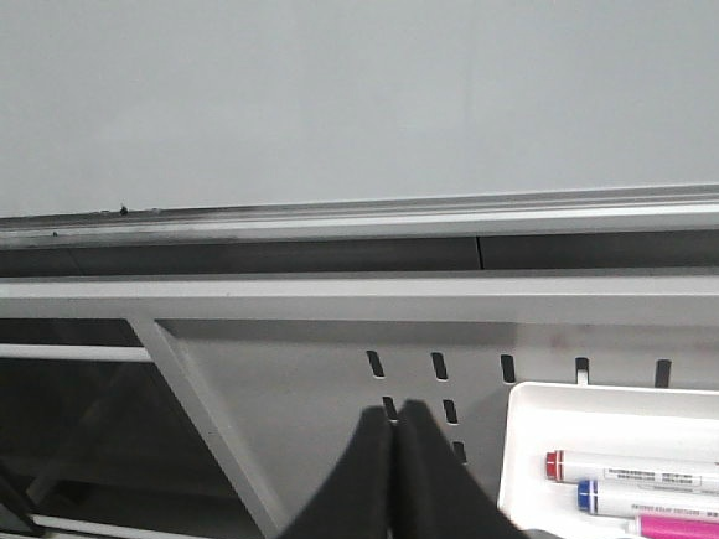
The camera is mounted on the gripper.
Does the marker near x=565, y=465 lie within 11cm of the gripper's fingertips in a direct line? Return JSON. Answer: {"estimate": false}
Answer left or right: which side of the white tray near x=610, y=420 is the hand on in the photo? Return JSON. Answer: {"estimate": "left"}
